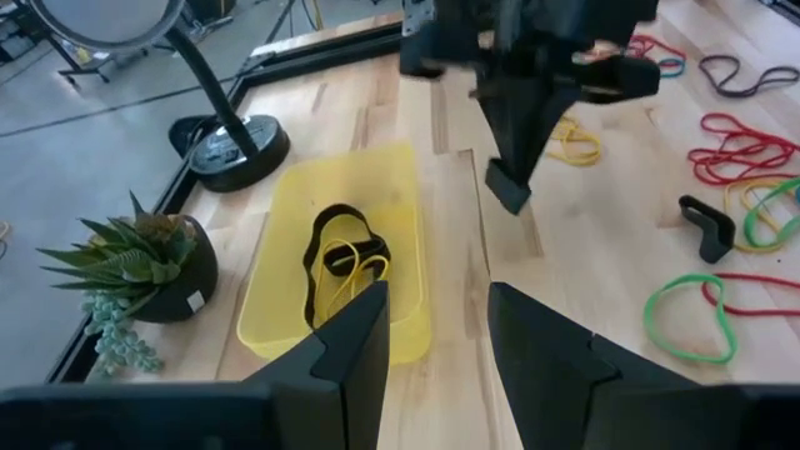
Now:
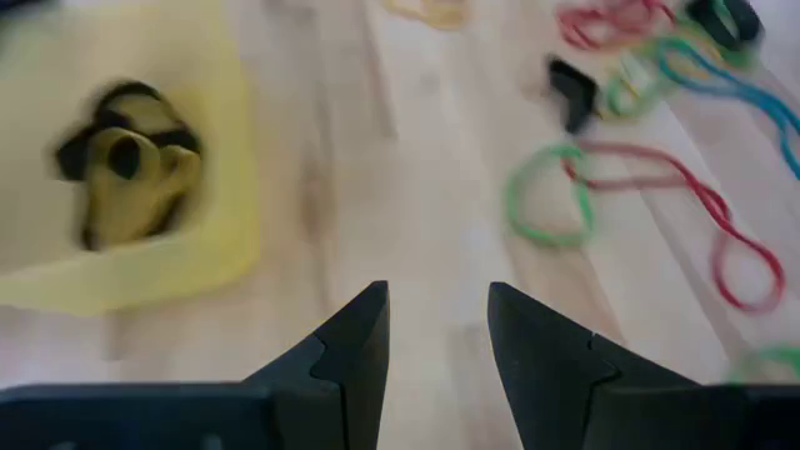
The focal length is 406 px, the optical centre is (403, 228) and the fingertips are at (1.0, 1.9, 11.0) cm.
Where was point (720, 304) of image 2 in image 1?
out of view
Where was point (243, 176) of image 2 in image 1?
[420, 280]
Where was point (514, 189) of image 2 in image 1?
[654, 310]
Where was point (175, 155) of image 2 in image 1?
[371, 260]
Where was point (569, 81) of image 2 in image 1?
[704, 218]
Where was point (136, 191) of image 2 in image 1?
[340, 285]
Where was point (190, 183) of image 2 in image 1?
[379, 281]
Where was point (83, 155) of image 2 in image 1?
[310, 258]
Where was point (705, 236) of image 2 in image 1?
out of view
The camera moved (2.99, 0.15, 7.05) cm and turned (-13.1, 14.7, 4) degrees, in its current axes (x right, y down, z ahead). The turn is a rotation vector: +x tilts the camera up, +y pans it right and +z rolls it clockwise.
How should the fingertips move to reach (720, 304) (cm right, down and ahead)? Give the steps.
In image 1: out of view, so can't triangulate
Depth ≈ 20.1 cm
Right of the camera ≈ 15.9 cm
Down from the camera ≈ 3.8 cm
From the fingertips = (right, down, depth) - fingertips = (15.9, 3.8, 20.1) - (1.0, 1.9, 11.0) = (14.9, 1.9, 9.1) cm
Would closing now pinch that exact spot? no
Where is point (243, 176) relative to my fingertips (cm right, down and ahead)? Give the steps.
In image 1: (420, 280)
Lens distortion: small
Corrected for the turn = (420, 280) rotated by (13.1, -14.7, -4) degrees = (315, 189)
Parallax in x = 315 - 243 = 72 px
Pixels from centre = 315 - 403 = -88 px
Depth = (focal length · move right - pixels from centre · move ahead) / parallax = (406 · 2.99 - (-88) · 7.05) / 72 = (1213.94 - (-620.4)) / 72 = 1834.34 / 72 = 25.5 cm
Right of the camera = (x - centre x) · depth / focal length = (243 - 403) · 25.5 / 406 = -10.0 cm
Down from the camera = (y - centre y) · depth / focal length = (176 - 228) · 25.5 / 406 = -3.3 cm
From the fingertips = (right, down, depth) - fingertips = (-10.0, -3.3, 25.5) - (1.0, 1.9, 11.0) = (-11.0, -5.2, 14.5) cm
Would closing now pinch that exact spot? no
